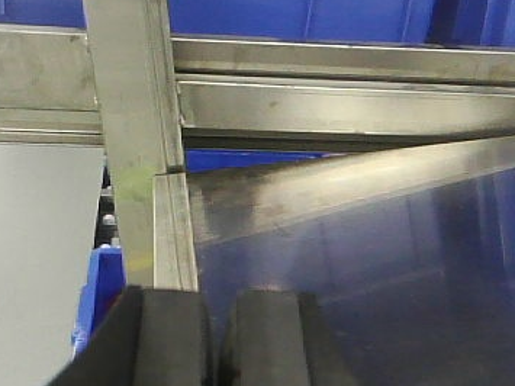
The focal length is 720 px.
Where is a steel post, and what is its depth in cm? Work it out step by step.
Position in the image: (129, 68)
Endpoints: (94, 82), (173, 71)
Size in pixels = sqrt((173 - 94)^2 + (82 - 71)^2) = 80 px
Actual size: about 6.1 cm
Distance = focal length * actual size / size in pixels = 720 * 6.1 / 80 = 54.9 cm
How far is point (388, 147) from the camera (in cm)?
61.7
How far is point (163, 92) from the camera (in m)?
0.560
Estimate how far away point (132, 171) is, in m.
0.579
